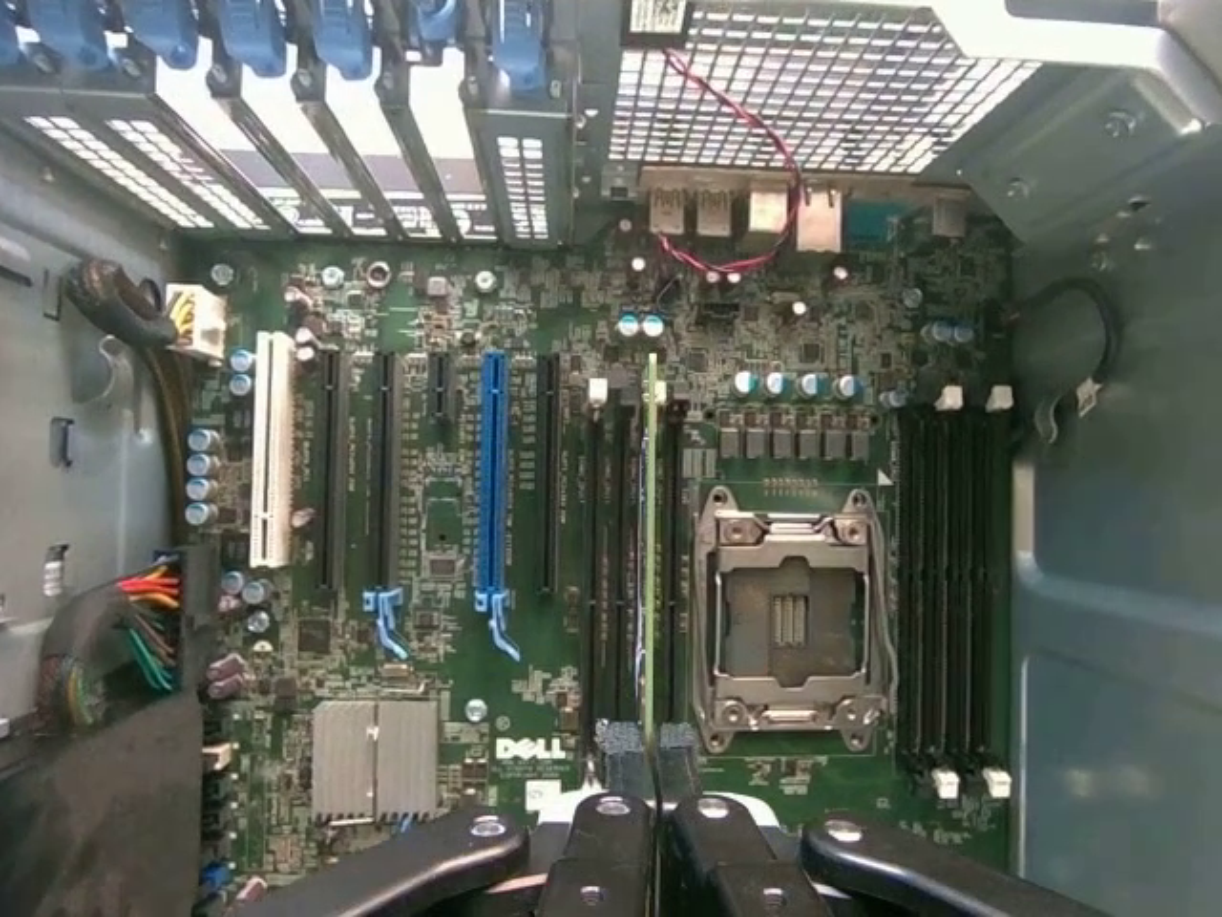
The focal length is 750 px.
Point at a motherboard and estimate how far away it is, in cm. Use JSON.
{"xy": [527, 501], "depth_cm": 29.0}
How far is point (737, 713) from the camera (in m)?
0.29
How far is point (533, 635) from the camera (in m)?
0.29
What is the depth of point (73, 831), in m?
0.19
